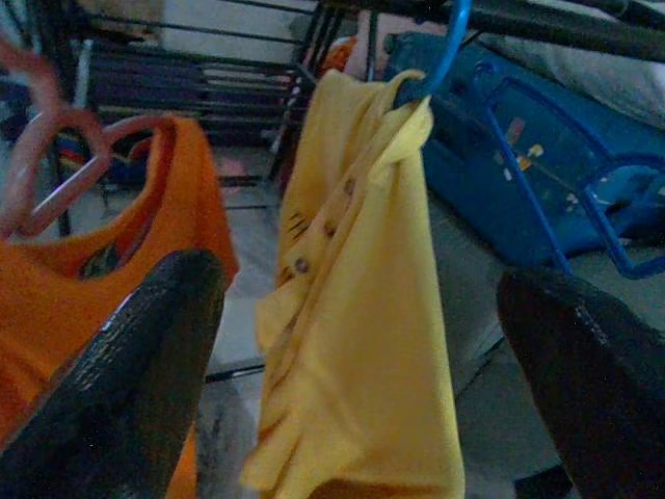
- From where this photo was taken, how far away is the spot at (195, 388), in millimeters? Roughly is fine. Answer in a sentence.
- The distance from the camera to the spot at (195, 388) is 83 mm.
- How far into the scene is the spot at (118, 324), counting from the camera, in millimeters? Roughly is fine. Answer in a sentence.
- The distance from the camera to the spot at (118, 324) comes out to 67 mm.
- Let me know the depth of the spot at (175, 430). [millimeters] Roughly is fine. Answer in a sentence.
- The spot at (175, 430) appears at a camera distance of 74 mm.
- Which sits closer to the camera, the spot at (599, 368) or the spot at (624, 214), in this frame? Answer in a sentence.
- Of the spot at (599, 368) and the spot at (624, 214), nearest the camera position is the spot at (599, 368).
- For this image, is the spot at (623, 403) less than 78 mm away from the camera? Reply YES or NO.
- YES.
- Estimate how far from the lens the spot at (573, 419) is. [millimeters] Roughly is fine. Answer in a sentence.
- From the viewpoint of this photo, the spot at (573, 419) is 73 mm away.
- Based on this photo, what's the distance between the spot at (118, 324) and the spot at (624, 214), in millimeters? Roughly is fine. Answer in a sentence.
- The segment joining the spot at (118, 324) and the spot at (624, 214) has a length of 742 mm.
